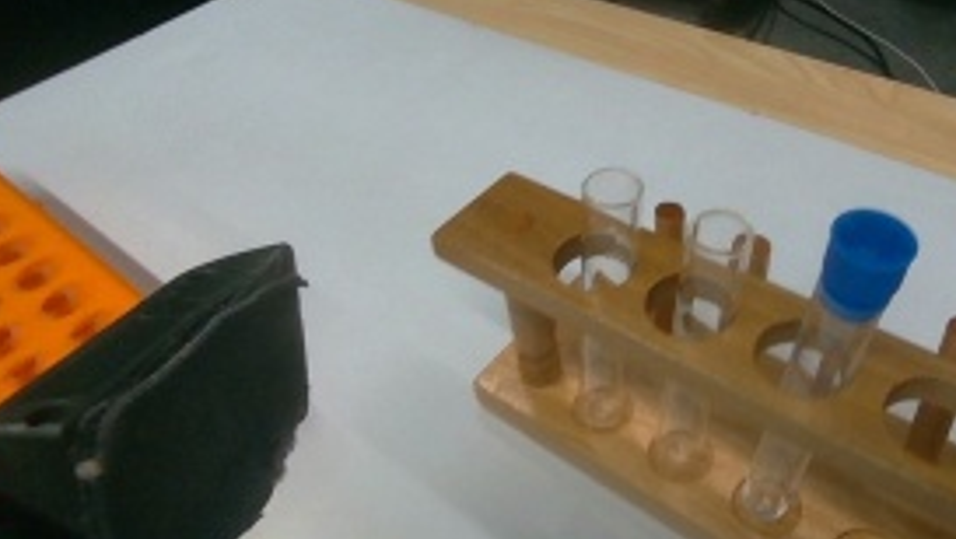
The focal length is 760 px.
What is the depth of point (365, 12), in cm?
51.7
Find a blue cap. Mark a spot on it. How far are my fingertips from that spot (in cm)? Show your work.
Where the fingertips would meet: at (647, 277), depth ~ 11.2 cm
Blue cap: at (873, 243), depth ~ 14.5 cm
Forward = object depth - fingertip depth = 14.5 - 11.2 = 3.3 cm
Right of the fingertips ~ 4.6 cm
Down from the fingertips ~ -0.5 cm
Straight-line distance = sqrt(forward**2 + right**2 + down**2) = sqrt(3.3**2 + 4.6**2 + (-0.5)**2) = 5.7 cm
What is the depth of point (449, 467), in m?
0.256
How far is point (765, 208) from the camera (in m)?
0.339
